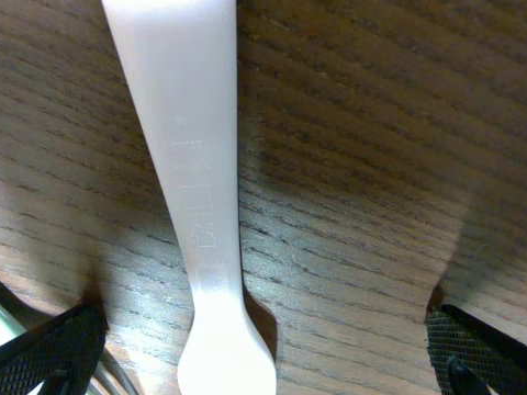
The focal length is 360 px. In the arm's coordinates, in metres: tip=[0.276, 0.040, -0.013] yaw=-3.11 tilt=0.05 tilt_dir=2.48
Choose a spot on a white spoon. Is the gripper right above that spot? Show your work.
White spoon: pixel (172, 34)
Going straight down, the gripper lands at: (256, 324)
Error right in the picture ≈ -0.015 m
Error up in the picture ≈ 0.071 m
Picture right, in the arm's axes = (cos(yaw), sin(yaw)) = (cos(-3.11), sin(-3.11)) = (-1.000, -0.032)
Picture up, in the arm's axes = (-sin(yaw), cos(yaw)) = (0.032, -1.000)
Move = error right × picture right + error up × picture up = -0.015 × (-1.000, -0.032) + 0.071 × (0.032, -1.000) = (0.017, -0.071) m
Goal = tip + move = (0.276, 0.040) + (0.017, -0.071) = (0.293, -0.031) m
Length of the move = √(0.017² + (-0.071)²) = 0.073 m
Lined up (within 0.02 m)? 0.073 ≥ 0.02, so no
